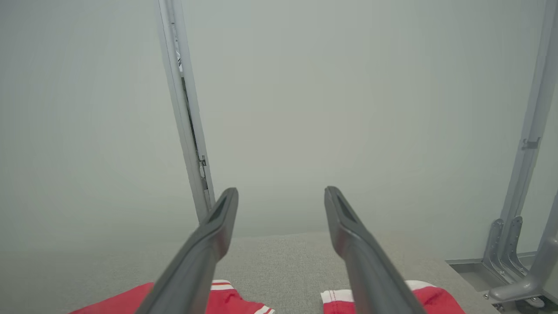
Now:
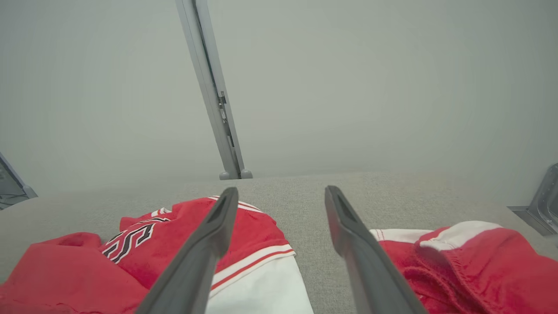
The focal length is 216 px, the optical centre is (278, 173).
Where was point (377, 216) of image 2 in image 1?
[334, 276]
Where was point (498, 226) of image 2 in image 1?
[428, 284]
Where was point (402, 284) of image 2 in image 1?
on the gripper
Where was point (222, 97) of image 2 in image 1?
[203, 161]
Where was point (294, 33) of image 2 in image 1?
[268, 111]
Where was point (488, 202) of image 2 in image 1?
[430, 261]
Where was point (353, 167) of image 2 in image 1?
[322, 224]
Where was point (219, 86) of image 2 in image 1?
[199, 147]
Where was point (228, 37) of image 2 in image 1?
[211, 111]
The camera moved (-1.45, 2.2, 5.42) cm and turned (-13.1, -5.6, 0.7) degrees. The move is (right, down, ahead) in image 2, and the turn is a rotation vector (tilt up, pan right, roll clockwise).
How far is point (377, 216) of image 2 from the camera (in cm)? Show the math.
In image 1: (334, 276)
Lens distortion: small
With the camera's turn undone = (334, 276) rotated by (13.1, 5.6, -0.7) degrees = (353, 222)
Shift in x = 353 - 377 = -24 px
Pixels from centre = 353 - 278 = 75 px
Depth = (focal length * move right - pixels from centre * move ahead) / shift = (216 * (-1.45) - 75 * 5.42) / (-24) = (-313.2 - 406.5) / (-24) = -719.7 / (-24) = 30.0 cm
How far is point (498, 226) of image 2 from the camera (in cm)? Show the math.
In image 1: (428, 284)
Lens distortion: too large to triangulate
Estimated depth ~ 21.6 cm
